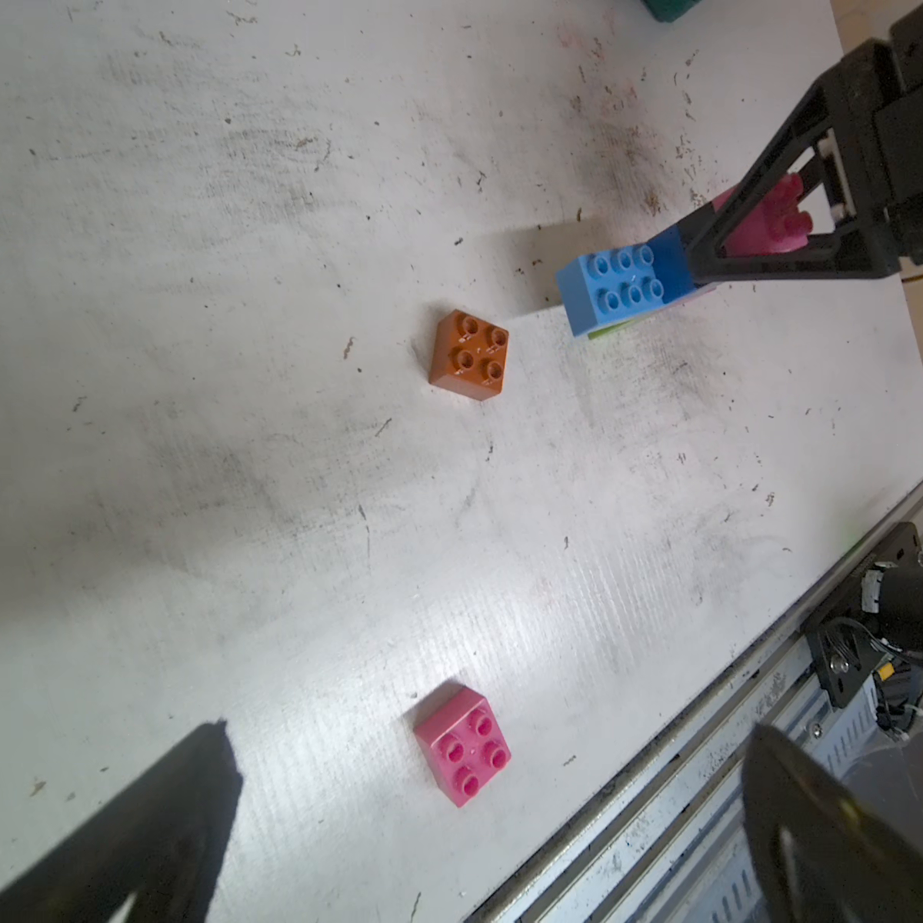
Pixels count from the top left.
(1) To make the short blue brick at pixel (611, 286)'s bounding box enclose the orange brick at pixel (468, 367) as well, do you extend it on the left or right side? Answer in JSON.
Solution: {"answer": "left"}
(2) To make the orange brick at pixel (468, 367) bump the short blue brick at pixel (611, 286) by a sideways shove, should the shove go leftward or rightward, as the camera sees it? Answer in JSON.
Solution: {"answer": "rightward"}
